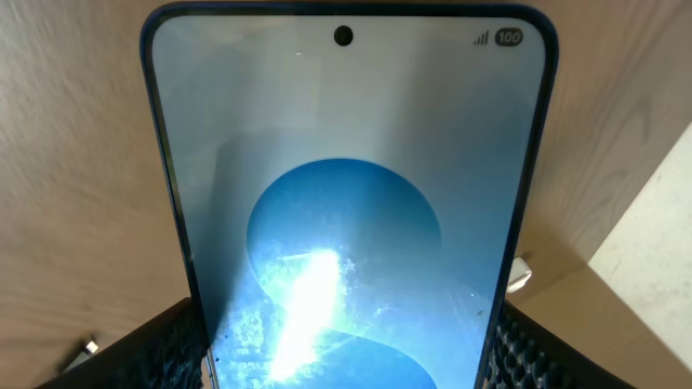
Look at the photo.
> the move, not forward, that aims the claw at the phone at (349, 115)?
[A] right by 0.1 centimeters, down by 5.7 centimeters
[B] right by 0.1 centimeters, up by 5.7 centimeters
B
> How far into the scene is the phone, counting from the camera?
[A] 6.6 centimeters
[B] 10.4 centimeters
[C] 4.2 centimeters
A
